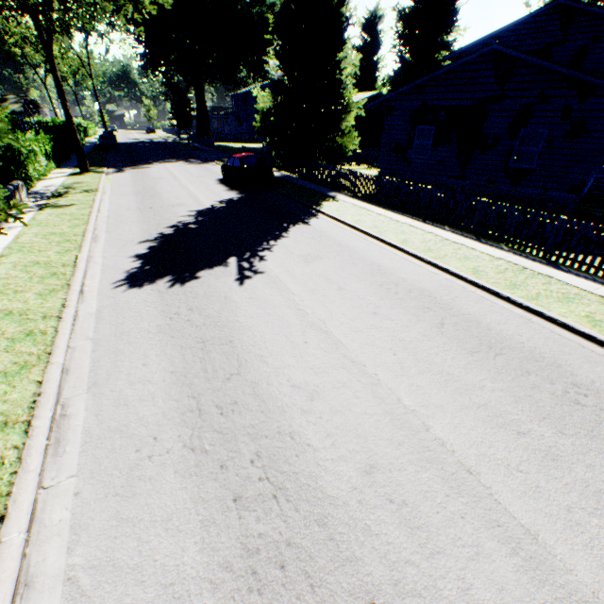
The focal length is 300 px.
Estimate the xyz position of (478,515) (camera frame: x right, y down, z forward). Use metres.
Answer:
(1.82, 2.20, 3.11)

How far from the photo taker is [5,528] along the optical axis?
9.28ft

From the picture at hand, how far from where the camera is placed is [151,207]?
538 inches

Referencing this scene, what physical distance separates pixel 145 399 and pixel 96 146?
48.2m

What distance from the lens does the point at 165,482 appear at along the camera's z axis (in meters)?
3.33

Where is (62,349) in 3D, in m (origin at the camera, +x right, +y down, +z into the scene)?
(-3.97, 0.79, 5.01)

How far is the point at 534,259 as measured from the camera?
359 inches

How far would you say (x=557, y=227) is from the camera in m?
8.84

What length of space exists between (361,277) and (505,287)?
11.4ft

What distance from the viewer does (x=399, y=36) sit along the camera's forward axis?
116 feet

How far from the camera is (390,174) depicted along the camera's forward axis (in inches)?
739

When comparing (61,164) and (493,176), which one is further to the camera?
(61,164)

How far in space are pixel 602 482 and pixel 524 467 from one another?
81 centimetres

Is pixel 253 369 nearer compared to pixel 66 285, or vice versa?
pixel 253 369

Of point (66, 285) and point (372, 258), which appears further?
point (372, 258)

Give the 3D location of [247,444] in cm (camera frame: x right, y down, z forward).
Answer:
(-67, 177, 373)

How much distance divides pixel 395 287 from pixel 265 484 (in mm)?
5520

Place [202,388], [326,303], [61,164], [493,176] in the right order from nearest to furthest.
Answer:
[202,388] → [326,303] → [493,176] → [61,164]

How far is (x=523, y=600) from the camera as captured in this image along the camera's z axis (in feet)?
8.40

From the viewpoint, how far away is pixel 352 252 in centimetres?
948

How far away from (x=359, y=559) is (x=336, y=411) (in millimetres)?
1646

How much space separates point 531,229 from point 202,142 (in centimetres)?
4916

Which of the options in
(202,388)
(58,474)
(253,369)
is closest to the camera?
(58,474)
